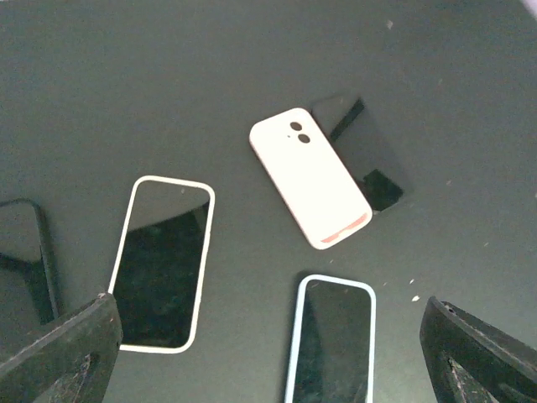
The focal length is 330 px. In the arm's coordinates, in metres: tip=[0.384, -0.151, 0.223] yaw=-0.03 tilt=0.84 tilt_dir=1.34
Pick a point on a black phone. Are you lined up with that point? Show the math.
Black phone: pixel (28, 301)
Spot straight below the gripper: (220, 327)
Offset right in the image ≈ -0.153 m
Offset up in the image ≈ 0.017 m
Image right, in the arm's axes = (cos(yaw), sin(yaw)) = (cos(-0.03), sin(-0.03)) = (1.000, -0.030)
Image up, in the arm's axes = (-sin(yaw), cos(yaw)) = (0.030, 1.000)
Move = offset right · image right + offset up · image up = -0.153 · (1.000, -0.030) + 0.017 · (0.030, 1.000) = (-0.152, 0.022) m
Target = tip + move = (0.384, -0.151) + (-0.152, 0.022) = (0.232, -0.129) m
Distance to move = √((-0.152)² + 0.022²) = 0.154 m
Lined up (within 0.02 m)? 0.154 ≥ 0.02, so no
